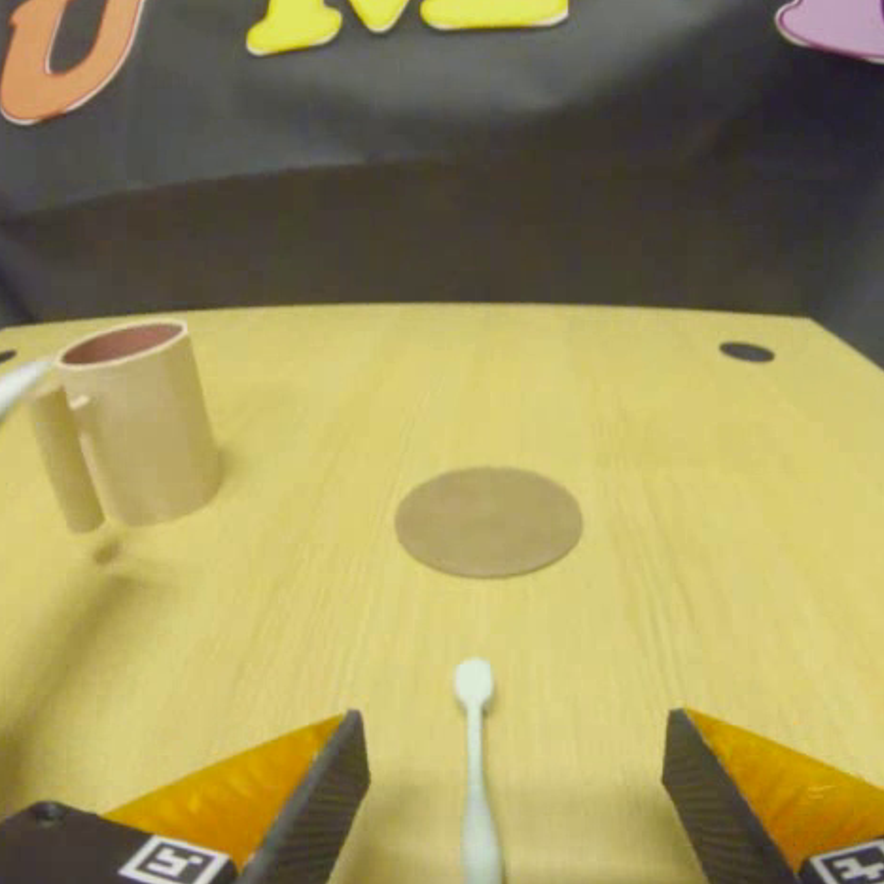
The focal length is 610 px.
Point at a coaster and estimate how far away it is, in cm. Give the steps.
Location: (491, 515)
Edge pixels: (396, 522), (582, 522)
Size in pixels = 582 - 396 = 186 px
Physical size ≈ 8.3 cm
Depth = focal length × physical size / size in pixels = 610 × 8.3 / 186 = 27.2 cm
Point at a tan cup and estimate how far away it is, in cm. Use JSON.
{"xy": [120, 415], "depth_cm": 21.7}
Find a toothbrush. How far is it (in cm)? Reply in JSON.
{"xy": [483, 850], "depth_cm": 12.5}
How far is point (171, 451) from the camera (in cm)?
24.2
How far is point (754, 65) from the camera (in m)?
0.465
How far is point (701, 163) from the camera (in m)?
0.541
